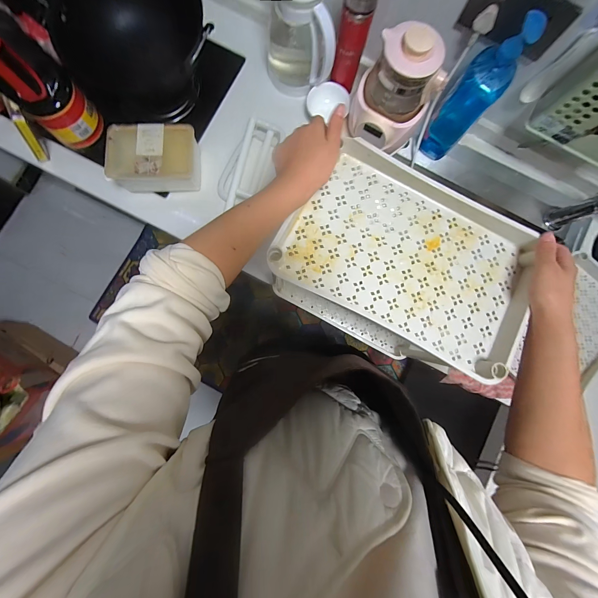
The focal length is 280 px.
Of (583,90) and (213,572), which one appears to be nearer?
(213,572)

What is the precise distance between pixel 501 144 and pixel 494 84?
0.240 m

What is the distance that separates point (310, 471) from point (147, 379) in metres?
0.131

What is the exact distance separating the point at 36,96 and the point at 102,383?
620mm

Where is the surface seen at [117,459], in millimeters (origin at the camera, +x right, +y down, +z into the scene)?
(-103, 91, 159)

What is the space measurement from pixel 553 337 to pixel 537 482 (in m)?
0.169

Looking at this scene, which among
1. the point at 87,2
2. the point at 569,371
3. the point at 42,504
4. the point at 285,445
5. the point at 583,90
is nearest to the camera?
the point at 42,504

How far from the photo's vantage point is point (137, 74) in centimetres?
60.2

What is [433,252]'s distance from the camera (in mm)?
422

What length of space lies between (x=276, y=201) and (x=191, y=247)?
0.357ft

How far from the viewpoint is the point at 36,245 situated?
1390mm

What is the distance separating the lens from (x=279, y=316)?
4.589 feet

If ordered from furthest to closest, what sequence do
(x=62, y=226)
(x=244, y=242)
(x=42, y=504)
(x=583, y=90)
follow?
(x=62, y=226) > (x=583, y=90) > (x=244, y=242) > (x=42, y=504)

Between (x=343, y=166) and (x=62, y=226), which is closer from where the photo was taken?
(x=343, y=166)

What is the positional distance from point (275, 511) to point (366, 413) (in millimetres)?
131

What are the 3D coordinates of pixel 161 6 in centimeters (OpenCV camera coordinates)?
(-29.5, -62.8, 60.1)

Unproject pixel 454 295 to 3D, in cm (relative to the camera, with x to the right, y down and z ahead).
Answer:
(23.0, -0.6, 41.5)

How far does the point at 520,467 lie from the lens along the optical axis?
12.56 inches

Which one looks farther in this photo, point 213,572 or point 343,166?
point 343,166

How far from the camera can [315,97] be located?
2.193ft

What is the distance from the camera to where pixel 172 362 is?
22.1 centimetres

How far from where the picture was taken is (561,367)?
1.107 feet

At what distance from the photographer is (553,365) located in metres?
0.342
